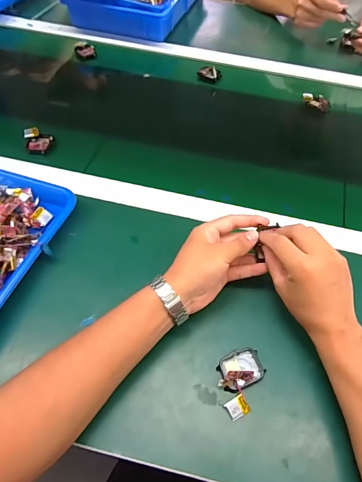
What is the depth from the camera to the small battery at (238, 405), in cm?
35.7
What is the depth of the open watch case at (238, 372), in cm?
37.4
